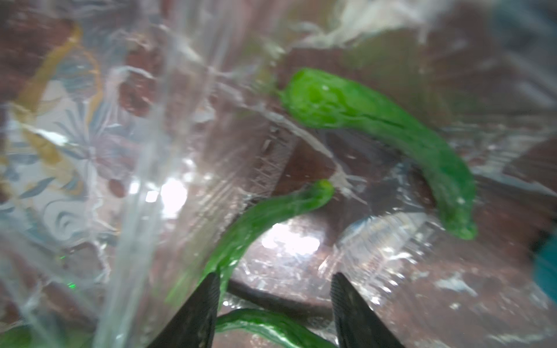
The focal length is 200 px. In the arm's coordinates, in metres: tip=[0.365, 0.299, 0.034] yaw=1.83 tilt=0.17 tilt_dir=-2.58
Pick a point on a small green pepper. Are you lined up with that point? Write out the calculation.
Small green pepper: pixel (273, 326)
Going straight down, the gripper lands at: (276, 253)
Offset right in the picture ≈ -0.001 m
Offset up in the picture ≈ -0.047 m
Picture right, in the arm's axes = (cos(yaw), sin(yaw)) = (cos(1.83), sin(1.83)) = (-0.256, 0.967)
Picture up, in the arm's axes = (-sin(yaw), cos(yaw)) = (-0.967, -0.256)
Move = offset right * picture right + offset up * picture up = -0.001 * (-0.256, 0.967) + (-0.047) * (-0.967, -0.256) = (0.046, 0.011) m
Target = tip + move = (0.365, 0.299) + (0.046, 0.011) = (0.411, 0.310) m
Distance to move = sqrt(0.046^2 + 0.011^2) = 0.047 m
Lined up (within 0.02 m)? 0.047 >= 0.02, so no
